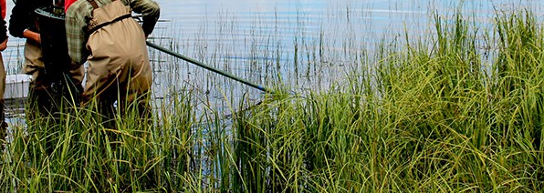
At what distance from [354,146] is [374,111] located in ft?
1.82

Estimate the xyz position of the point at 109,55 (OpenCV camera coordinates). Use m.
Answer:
(-1.27, -0.32, 7.56)

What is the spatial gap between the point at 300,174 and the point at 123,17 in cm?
208

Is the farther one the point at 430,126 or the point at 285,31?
the point at 285,31

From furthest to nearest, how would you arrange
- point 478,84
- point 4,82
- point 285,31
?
point 285,31
point 4,82
point 478,84

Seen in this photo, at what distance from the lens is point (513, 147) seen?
6050 millimetres

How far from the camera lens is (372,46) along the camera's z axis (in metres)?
12.3

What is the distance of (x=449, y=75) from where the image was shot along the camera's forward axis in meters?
7.09

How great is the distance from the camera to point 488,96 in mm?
7280

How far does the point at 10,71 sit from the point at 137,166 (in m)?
5.78

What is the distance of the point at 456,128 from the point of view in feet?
21.1

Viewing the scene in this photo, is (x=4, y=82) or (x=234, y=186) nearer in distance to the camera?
(x=234, y=186)

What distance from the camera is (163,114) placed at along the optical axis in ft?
21.9

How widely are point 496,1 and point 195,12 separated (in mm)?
5302

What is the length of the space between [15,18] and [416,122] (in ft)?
15.3

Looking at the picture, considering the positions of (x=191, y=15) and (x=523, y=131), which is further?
(x=191, y=15)

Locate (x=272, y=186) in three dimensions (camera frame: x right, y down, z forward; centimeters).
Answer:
(0, 60, 649)

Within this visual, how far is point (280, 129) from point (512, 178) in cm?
167

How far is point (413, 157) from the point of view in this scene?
19.4 feet

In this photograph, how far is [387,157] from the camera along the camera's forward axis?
595 cm

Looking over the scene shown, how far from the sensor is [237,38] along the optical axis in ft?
45.5

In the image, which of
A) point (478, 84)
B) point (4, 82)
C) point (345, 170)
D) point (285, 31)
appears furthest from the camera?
point (285, 31)

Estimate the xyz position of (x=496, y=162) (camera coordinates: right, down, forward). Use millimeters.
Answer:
(1359, 400, 5807)
